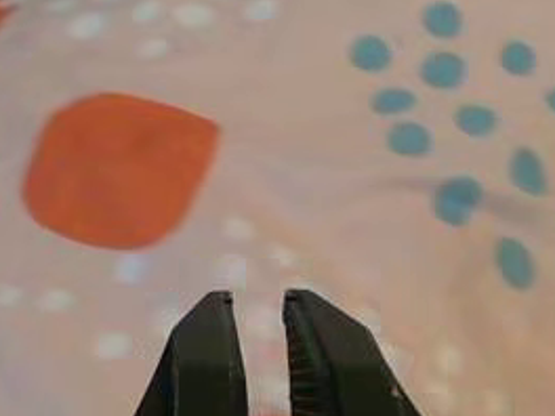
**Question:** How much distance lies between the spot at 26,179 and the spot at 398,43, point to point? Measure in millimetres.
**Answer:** 120 millimetres

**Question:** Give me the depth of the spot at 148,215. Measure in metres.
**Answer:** 0.231 metres

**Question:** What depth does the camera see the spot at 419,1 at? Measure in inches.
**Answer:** 11.0 inches

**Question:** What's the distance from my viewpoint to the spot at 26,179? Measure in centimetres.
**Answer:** 24.7 centimetres

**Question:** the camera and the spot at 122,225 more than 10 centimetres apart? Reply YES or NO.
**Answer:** YES

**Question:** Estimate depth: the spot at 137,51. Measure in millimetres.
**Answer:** 275 millimetres

